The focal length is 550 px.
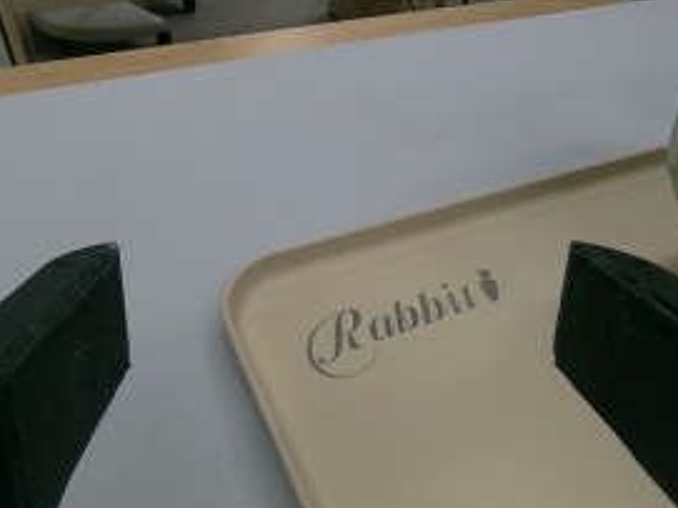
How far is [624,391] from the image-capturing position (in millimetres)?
89

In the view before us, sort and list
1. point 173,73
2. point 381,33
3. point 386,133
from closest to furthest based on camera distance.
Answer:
point 386,133
point 173,73
point 381,33

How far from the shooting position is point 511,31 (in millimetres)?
515

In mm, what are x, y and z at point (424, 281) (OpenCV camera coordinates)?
(40, 13, 267)

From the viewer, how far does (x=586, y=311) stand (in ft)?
0.322

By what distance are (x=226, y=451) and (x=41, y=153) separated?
0.232m

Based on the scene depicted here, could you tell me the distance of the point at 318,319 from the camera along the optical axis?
0.244 m

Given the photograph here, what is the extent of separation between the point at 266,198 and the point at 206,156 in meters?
0.058

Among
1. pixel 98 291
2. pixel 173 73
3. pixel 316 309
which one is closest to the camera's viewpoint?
pixel 98 291

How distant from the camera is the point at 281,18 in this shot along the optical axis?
1.977 meters

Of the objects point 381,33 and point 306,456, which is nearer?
point 306,456

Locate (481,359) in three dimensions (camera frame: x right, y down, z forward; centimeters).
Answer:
(5.9, 4.4, 23.7)

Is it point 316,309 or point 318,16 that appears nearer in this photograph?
point 316,309

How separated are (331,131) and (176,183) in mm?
113

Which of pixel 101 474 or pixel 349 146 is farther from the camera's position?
pixel 349 146

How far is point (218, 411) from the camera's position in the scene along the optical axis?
0.209 metres

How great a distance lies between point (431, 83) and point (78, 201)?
274mm

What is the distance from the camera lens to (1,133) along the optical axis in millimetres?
333

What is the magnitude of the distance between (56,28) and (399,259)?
1735 millimetres

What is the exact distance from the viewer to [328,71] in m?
0.430

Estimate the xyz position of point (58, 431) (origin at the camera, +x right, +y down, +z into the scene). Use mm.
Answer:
(-39, 25, 73)

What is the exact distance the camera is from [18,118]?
34.7 cm

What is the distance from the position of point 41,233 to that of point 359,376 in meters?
0.180
